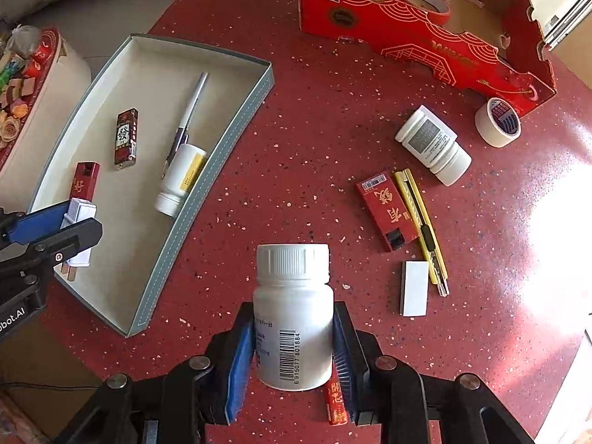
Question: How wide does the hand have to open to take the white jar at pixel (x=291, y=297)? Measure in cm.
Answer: Around 3.0 centimeters

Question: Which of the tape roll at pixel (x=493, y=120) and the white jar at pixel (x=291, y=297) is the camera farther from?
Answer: The tape roll

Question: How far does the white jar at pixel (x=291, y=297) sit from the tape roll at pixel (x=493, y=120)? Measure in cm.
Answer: Around 29.3 centimeters

